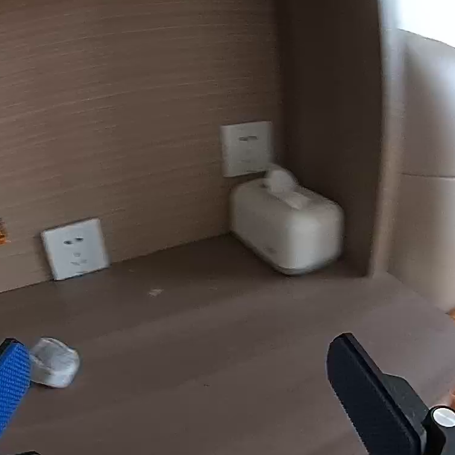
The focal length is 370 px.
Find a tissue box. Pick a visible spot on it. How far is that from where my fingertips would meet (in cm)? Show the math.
Where the fingertips would meet: pixel (181, 342), depth ≈ 12.9 cm
Tissue box: pixel (294, 232), depth ≈ 46.4 cm
Ahead = object depth - fingertip depth = 46.4 - 12.9 = 33.5 cm
Right of the fingertips ≈ 14.9 cm
Down from the fingertips ≈ -4.7 cm
Straight-line distance = √(ahead² + right² + down²) = √(33.5² + 14.9² + (-4.7)²) = 37.0 cm
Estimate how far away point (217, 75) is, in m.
0.515
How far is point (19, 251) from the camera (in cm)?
52.6
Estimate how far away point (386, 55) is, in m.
0.336
